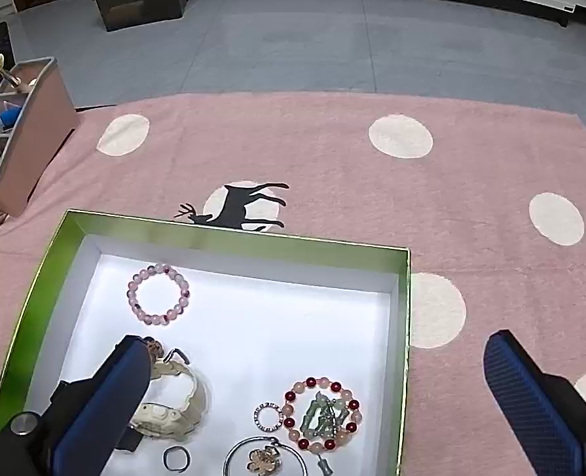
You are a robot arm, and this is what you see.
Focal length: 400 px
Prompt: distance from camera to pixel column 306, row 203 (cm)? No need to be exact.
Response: 39 centimeters

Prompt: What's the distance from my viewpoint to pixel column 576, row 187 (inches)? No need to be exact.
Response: 15 inches

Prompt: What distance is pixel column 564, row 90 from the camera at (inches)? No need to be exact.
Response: 47 inches

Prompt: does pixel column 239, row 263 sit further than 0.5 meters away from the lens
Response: no

